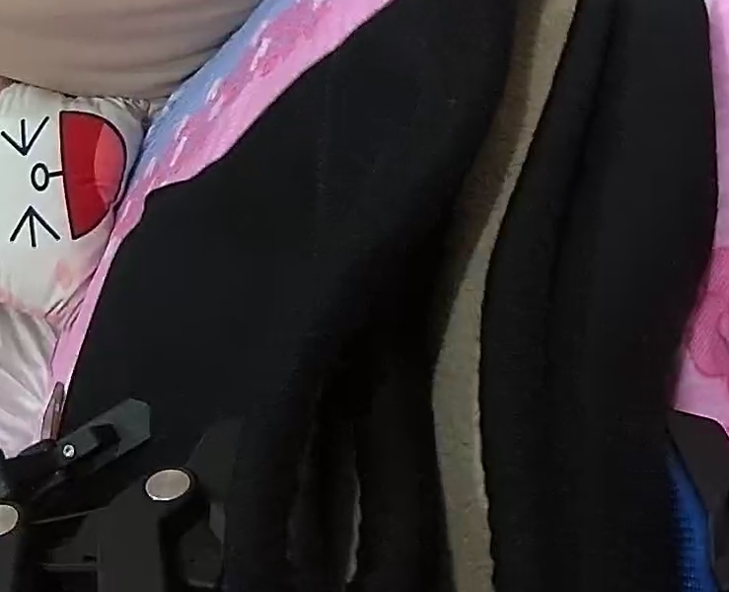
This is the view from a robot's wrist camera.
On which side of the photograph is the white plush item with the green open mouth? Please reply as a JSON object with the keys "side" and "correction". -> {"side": "left", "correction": "The open mouth is red, not green."}
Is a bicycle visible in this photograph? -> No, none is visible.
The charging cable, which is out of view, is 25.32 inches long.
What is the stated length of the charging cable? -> 25.32 inches
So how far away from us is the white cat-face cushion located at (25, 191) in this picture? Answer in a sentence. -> That's 0.789 metres.
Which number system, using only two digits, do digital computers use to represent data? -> The binary system
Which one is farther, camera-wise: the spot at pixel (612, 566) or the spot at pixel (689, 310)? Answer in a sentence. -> The spot at pixel (689, 310) is more distant.
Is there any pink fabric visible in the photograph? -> Yes, there is.
